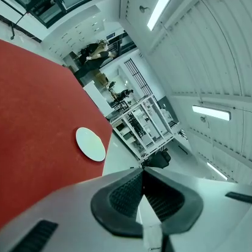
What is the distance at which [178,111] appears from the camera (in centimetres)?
340.6

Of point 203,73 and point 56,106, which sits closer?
point 56,106

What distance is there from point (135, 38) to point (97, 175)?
12.538 ft

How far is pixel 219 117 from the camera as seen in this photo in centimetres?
127.8

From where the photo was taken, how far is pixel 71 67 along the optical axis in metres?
2.590

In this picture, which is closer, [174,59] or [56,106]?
[56,106]

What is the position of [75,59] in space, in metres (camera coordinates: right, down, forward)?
(-1.941, -2.394, 2.842)

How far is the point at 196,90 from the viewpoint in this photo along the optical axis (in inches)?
75.63

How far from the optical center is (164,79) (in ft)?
9.719

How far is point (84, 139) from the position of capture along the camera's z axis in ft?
1.046

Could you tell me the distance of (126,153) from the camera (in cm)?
283.9

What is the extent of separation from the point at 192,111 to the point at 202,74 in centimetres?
148.7

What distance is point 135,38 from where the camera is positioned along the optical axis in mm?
2447

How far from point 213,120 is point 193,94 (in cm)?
93.8

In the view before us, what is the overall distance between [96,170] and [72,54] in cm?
395.1

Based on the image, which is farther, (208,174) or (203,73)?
(208,174)

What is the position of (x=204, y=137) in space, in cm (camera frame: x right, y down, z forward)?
(290.5, 47.6, 270.6)
